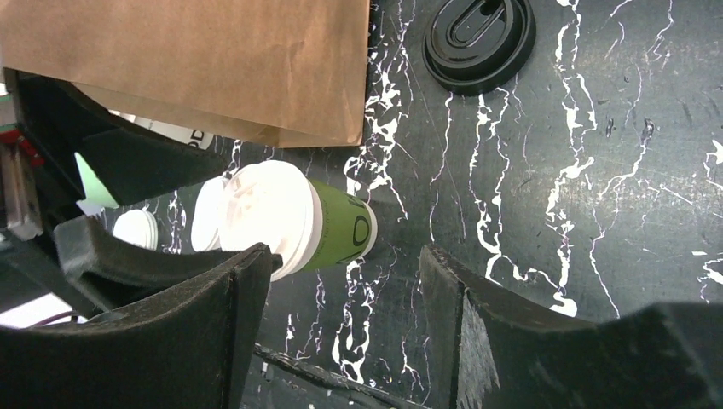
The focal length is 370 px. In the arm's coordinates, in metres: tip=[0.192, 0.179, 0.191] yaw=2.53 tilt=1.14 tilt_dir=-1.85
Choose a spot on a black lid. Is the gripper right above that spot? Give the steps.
Black lid: pixel (480, 30)
Going straight down, the gripper lands at: (481, 258)
Offset right in the image ≈ 0.021 m
Offset up in the image ≈ 0.172 m
Image right, in the arm's axes = (cos(yaw), sin(yaw)) = (cos(2.53), sin(2.53)) = (-0.819, 0.574)
Image up, in the arm's axes = (-sin(yaw), cos(yaw)) = (-0.574, -0.819)
Move = offset right × image right + offset up × image up = 0.021 × (-0.819, 0.574) + 0.172 × (-0.574, -0.819) = (-0.116, -0.129) m
Target = tip + move = (0.192, 0.179) + (-0.116, -0.129) = (0.076, 0.050) m
Length of the move = √((-0.116)² + (-0.129)²) = 0.173 m
Lined up (within 0.02 m)? 0.173 ≥ 0.02, so no
